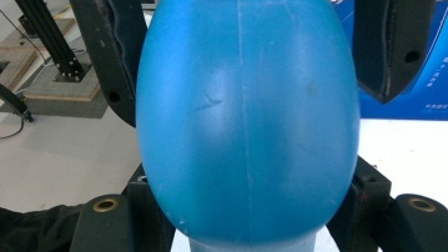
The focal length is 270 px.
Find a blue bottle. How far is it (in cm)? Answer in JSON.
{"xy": [247, 110], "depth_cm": 5.3}
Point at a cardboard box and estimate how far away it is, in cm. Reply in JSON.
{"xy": [446, 89], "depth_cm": 32.3}
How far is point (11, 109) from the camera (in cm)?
146.4
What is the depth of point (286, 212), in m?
0.060
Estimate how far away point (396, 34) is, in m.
0.070
